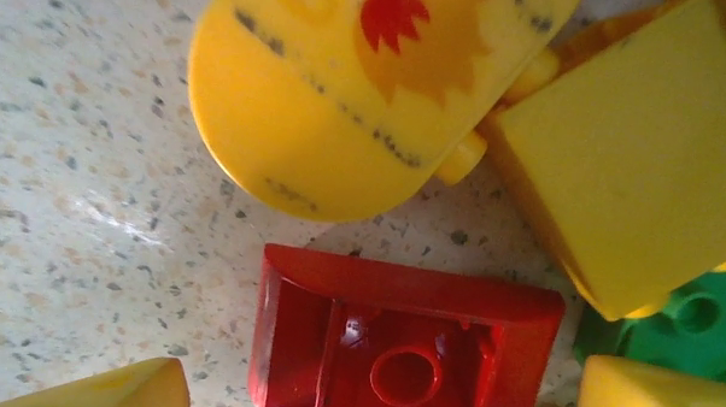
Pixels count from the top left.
**Question:** To get to the upside-down red lego at x=404, y=353, must the yellow brick at x=633, y=154 move right or left in the picture?
**Answer:** Left.

**Question:** Say whether the upside-down red lego at x=404, y=353 appears up or down from the yellow brick at x=633, y=154 in the image.
**Answer:** Down.

